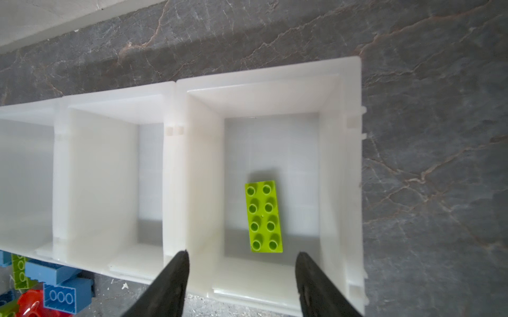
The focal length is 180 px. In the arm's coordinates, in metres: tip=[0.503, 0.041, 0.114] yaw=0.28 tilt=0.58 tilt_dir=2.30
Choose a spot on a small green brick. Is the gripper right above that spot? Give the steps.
Small green brick: at (263, 218)
Going straight down, the gripper lands at: (264, 219)
Offset right in the picture ≈ 0.000 m
Offset up in the picture ≈ 0.001 m
Picture right, in the arm's axes = (cos(yaw), sin(yaw)) = (cos(0.28), sin(0.28)) = (0.961, 0.276)
Picture up, in the arm's axes = (-sin(yaw), cos(yaw)) = (-0.276, 0.961)
Move = offset right * picture right + offset up * picture up = 0.000 * (0.961, 0.276) + 0.001 * (-0.276, 0.961) = (0.000, 0.001) m
Target = tip + move = (0.503, 0.041) + (0.000, 0.001) = (0.503, 0.042) m
Length of the move = sqrt(0.000^2 + 0.001^2) = 0.001 m
Lined up (within 0.02 m)? 0.001 < 0.02, so yes
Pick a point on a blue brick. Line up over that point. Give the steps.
Blue brick: at (67, 297)
Going straight down, the gripper lands at: (264, 219)
Offset right in the picture ≈ -0.269 m
Offset up in the picture ≈ -0.119 m
Picture right, in the arm's axes = (cos(yaw), sin(yaw)) = (cos(0.28), sin(0.28)) = (0.961, 0.276)
Picture up, in the arm's axes = (-sin(yaw), cos(yaw)) = (-0.276, 0.961)
Move = offset right * picture right + offset up * picture up = -0.269 * (0.961, 0.276) + (-0.119) * (-0.276, 0.961) = (-0.226, -0.189) m
Target = tip + move = (0.503, 0.041) + (-0.226, -0.189) = (0.277, -0.148) m
Length of the move = sqrt((-0.226)^2 + (-0.189)^2) = 0.295 m
Lined up before the move (within 0.02 m)? 0.295 >= 0.02, so no
